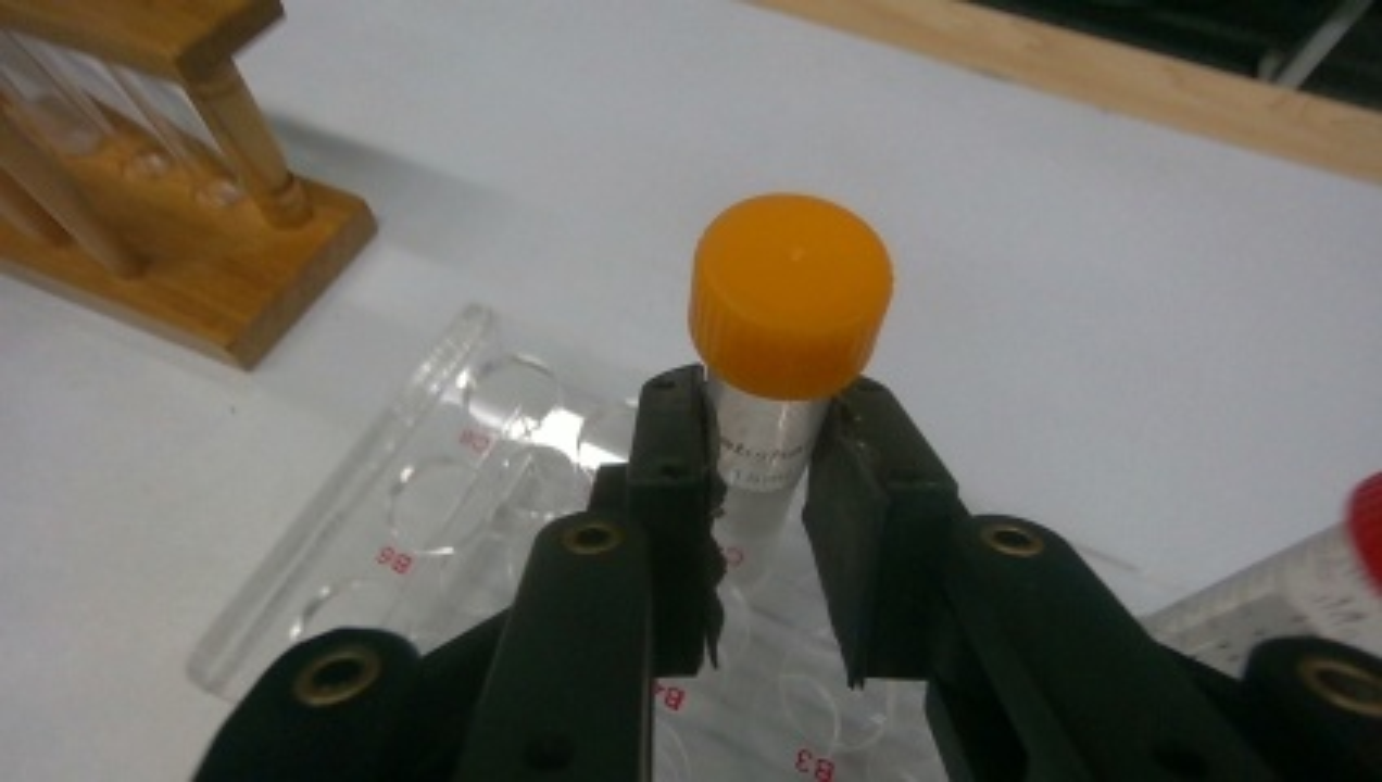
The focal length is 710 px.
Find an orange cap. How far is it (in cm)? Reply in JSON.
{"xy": [793, 268], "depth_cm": 7.1}
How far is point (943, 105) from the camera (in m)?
0.31
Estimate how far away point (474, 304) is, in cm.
23.3
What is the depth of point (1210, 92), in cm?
35.3
